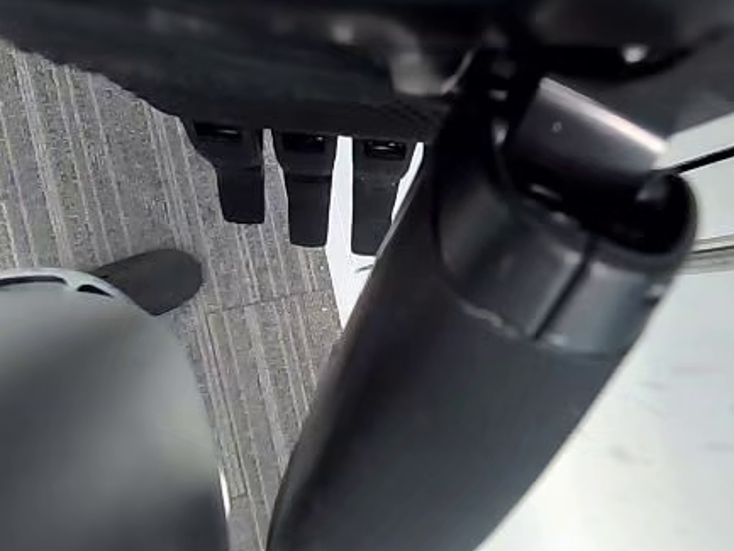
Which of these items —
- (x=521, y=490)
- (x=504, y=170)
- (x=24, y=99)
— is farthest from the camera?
(x=24, y=99)

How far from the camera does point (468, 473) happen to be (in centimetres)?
6.9

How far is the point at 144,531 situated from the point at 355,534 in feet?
0.097

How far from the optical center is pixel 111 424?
8.2 cm

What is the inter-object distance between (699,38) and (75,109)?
2.209 feet

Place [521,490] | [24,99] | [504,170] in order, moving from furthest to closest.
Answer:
[24,99] → [521,490] → [504,170]

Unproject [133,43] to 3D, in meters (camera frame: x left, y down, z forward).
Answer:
(0.025, -0.024, 0.055)

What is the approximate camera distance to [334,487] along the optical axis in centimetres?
7.7

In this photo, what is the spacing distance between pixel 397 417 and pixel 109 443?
0.045 meters

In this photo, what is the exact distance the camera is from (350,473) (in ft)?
0.245

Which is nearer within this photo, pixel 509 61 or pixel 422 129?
pixel 509 61

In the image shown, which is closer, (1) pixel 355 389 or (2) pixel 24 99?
(1) pixel 355 389

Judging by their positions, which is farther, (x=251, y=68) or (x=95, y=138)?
(x=95, y=138)

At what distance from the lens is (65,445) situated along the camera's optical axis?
77 mm

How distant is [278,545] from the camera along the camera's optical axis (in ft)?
0.300

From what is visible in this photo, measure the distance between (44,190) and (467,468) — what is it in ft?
2.122

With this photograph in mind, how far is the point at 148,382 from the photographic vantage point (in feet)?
0.294

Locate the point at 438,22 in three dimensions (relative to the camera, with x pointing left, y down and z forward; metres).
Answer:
(-0.007, -0.024, 0.048)

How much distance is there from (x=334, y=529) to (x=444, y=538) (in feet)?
0.055

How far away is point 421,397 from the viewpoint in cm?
6.4

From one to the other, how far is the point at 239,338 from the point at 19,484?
57.5 centimetres

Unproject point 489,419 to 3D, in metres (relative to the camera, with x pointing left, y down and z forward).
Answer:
(-0.015, 0.018, 0.063)

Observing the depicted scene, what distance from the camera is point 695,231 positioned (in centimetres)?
5.2
